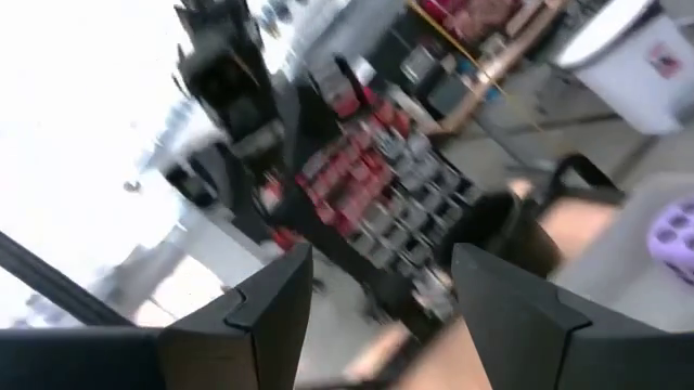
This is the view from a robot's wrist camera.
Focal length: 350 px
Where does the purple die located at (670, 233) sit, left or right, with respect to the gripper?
Right, judging by the image.
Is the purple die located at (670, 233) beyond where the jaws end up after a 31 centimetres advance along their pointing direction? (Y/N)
N
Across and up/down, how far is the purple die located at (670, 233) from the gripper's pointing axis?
Move the gripper 31.5 centimetres to the right and 10.2 centimetres down.
